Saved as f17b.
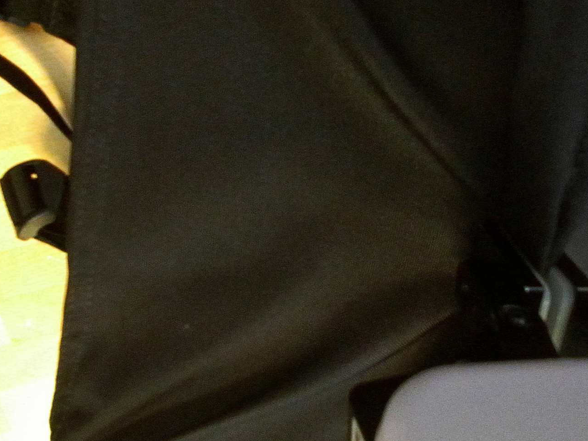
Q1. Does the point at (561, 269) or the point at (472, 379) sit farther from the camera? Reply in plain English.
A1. In this photo, of the point at (561, 269) and the point at (472, 379), the more distant one is the point at (561, 269).

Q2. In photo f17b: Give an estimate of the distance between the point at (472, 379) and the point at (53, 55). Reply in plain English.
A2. Taking depth into account, the point at (472, 379) and the point at (53, 55) are 28.1 cm apart.

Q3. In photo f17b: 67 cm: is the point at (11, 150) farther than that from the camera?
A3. no

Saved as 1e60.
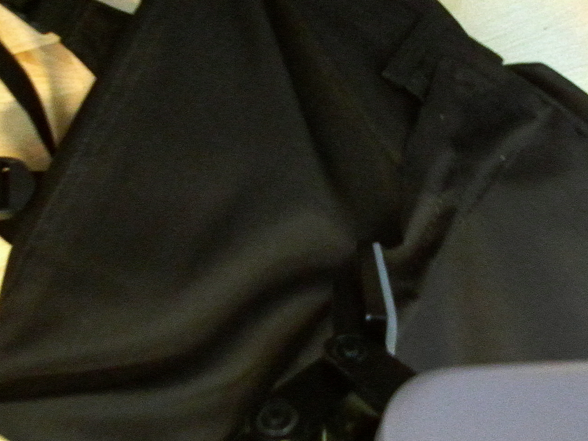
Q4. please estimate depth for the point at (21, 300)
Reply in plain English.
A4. The image puts the point at (21, 300) at a depth of 28.6 cm.

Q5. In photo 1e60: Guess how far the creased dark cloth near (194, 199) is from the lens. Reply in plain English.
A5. The creased dark cloth near (194, 199) sits 29.5 cm from the camera.

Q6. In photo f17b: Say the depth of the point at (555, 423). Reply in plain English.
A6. The camera sees the point at (555, 423) at a depth of 6.9 cm.

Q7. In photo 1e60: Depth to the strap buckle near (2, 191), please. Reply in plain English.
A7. The distance between the camera and the strap buckle near (2, 191) comes out to 27.6 cm.

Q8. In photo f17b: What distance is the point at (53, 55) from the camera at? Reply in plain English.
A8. The camera depth at the point at (53, 55) is 27.5 cm.

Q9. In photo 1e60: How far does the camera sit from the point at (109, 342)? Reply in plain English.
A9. The range from the camera to the point at (109, 342) is 29.2 cm.

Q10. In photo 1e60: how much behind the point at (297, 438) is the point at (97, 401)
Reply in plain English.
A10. Behind the point at (297, 438), at a greater camera distance, sits the point at (97, 401), by 19.9 cm.

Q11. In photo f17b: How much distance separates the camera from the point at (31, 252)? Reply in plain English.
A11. The image puts the point at (31, 252) at a depth of 29.5 cm.

